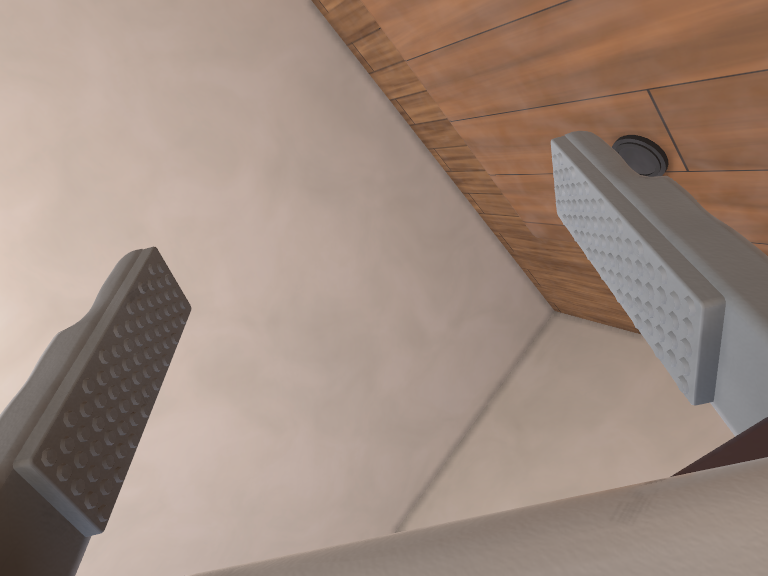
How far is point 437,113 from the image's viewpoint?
216.2 centimetres

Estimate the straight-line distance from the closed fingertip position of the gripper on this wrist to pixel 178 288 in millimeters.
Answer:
53

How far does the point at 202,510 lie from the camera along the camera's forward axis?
7.325 ft

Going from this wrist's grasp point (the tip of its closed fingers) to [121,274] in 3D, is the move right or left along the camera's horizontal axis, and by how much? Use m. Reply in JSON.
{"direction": "left", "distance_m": 0.057}

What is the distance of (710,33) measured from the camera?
36.3 cm

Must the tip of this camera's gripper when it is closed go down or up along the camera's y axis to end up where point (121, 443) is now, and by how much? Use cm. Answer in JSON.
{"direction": "down", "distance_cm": 4.7}

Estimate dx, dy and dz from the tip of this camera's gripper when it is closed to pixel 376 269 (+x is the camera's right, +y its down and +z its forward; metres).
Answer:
(-0.027, -0.068, 2.291)

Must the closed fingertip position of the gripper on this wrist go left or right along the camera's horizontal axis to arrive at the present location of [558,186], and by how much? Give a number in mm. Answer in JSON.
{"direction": "right", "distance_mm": 51}

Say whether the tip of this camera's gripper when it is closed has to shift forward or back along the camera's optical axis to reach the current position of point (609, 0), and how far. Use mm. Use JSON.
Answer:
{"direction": "forward", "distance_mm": 247}

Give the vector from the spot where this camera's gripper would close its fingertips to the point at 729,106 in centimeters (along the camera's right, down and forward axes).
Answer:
(26.0, -11.7, 25.3)

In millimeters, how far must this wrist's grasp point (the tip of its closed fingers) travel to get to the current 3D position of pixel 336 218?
2183

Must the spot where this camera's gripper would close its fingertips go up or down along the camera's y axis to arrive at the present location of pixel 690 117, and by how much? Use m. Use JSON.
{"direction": "up", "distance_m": 0.119}

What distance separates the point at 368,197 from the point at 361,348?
0.677 meters

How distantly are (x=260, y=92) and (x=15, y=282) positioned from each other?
107.4cm

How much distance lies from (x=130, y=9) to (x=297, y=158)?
742 mm

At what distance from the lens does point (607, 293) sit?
2.450 metres

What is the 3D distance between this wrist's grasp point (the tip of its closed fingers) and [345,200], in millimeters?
2197

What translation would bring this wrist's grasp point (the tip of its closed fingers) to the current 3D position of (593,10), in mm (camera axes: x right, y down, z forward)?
(164, -193, 262)

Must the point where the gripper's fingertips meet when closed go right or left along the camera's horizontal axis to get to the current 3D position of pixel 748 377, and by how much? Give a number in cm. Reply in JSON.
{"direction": "right", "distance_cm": 5.8}

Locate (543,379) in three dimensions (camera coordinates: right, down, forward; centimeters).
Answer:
(81.1, 46.5, 276.4)
